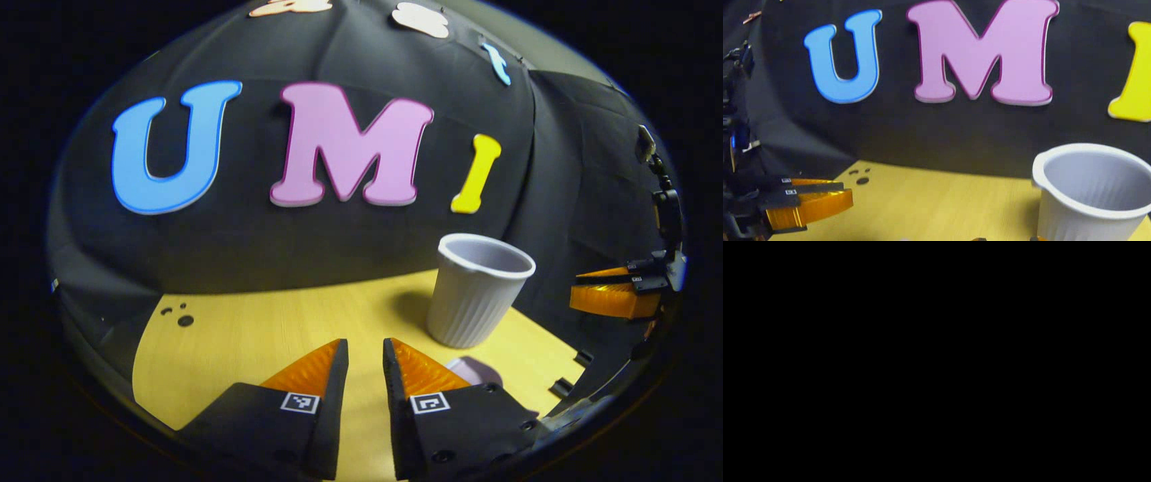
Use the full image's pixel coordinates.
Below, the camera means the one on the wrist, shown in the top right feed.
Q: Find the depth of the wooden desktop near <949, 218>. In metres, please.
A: Close to 0.533 m.
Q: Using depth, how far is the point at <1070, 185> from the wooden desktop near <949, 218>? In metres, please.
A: They're about 0.325 m apart.
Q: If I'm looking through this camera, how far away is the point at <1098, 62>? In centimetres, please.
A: 38.4 cm from the camera.
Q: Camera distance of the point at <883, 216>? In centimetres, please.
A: It's 56.6 cm away.
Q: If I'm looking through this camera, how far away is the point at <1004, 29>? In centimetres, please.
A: Estimated at 44.8 cm.
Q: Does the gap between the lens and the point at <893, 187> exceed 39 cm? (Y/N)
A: Y
